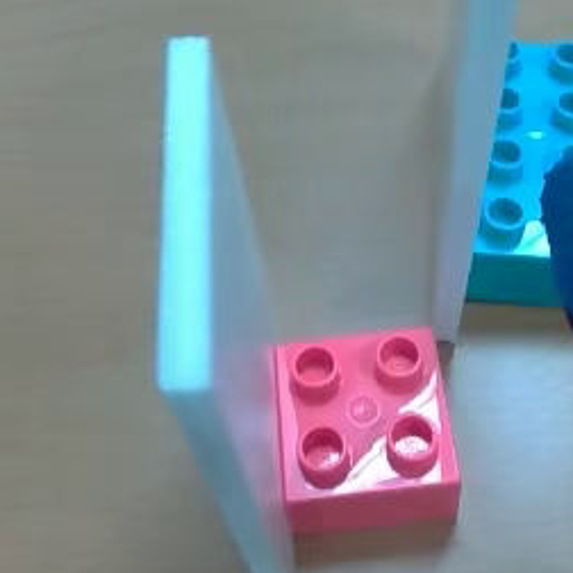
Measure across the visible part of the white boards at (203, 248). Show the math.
Actual size ≈ 7.0 cm
Endpoints: (182, 36), (232, 541)
Size in pixels = √((232 − 182)² + (541 − 36)²) = 507 px
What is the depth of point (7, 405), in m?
0.20
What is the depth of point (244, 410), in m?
0.12
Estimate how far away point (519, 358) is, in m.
0.19
